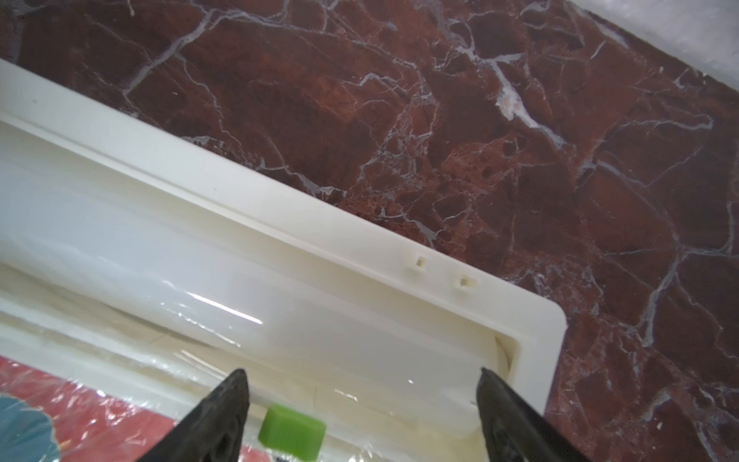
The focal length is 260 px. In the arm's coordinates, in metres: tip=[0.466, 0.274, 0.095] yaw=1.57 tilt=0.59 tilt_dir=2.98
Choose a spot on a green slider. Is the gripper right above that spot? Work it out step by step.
Green slider: at (291, 432)
Going straight down, the gripper lands at: (349, 326)
Error right in the image ≈ -0.025 m
Error up in the image ≈ -0.017 m
Image right, in the arm's axes = (cos(yaw), sin(yaw)) = (cos(1.57), sin(1.57)) = (0.001, 1.000)
Image up, in the arm's axes = (-sin(yaw), cos(yaw)) = (-1.000, 0.001)
Move = error right × image right + error up × image up = -0.025 × (0.001, 1.000) + (-0.017) × (-1.000, 0.001) = (0.017, -0.025) m
Target = tip + move = (0.466, 0.274) + (0.017, -0.025) = (0.483, 0.249) m
Distance to move = √(0.017² + (-0.025)²) = 0.030 m
Lined up (within 0.02 m)? 0.030 ≥ 0.02, so no
